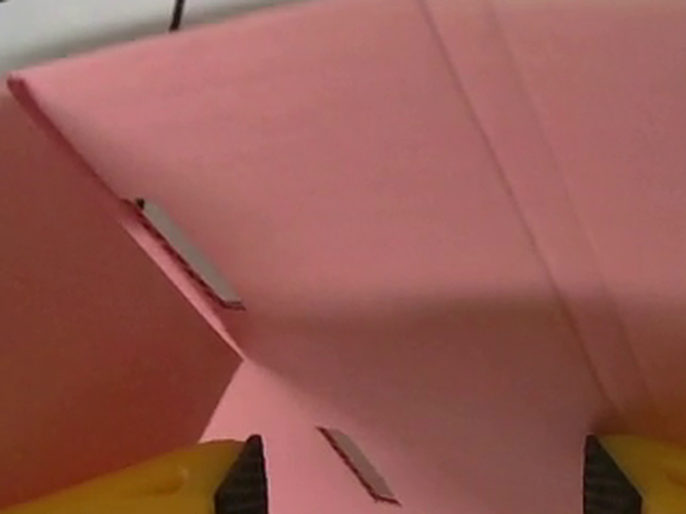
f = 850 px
What's nearer the camera in this picture, point <618, 163> or point <56, 328>? Tell me briefly.
The closer one is point <618, 163>.

What's nearer the camera in this picture, point <440, 121> or point <56, 457>? Tell me briefly.
The closer one is point <440, 121>.

Point <151, 485>: less than 2.1 inches from camera?
No.

What's the camera's distance to the pink inner panels @ <431, 185>? Tell me briefly.
The pink inner panels @ <431, 185> sit about 2.9 inches away.

Depth of point <590, 412> from the viewer? Tell me briefly.
It's about 3.6 inches away.

Tell me the distance from the camera to point <487, 247>. Tell me briefly.
About 3.1 inches.

How far is it from point <487, 247> over to point <56, 457>? Tell me briefly.
approx 2.0 inches

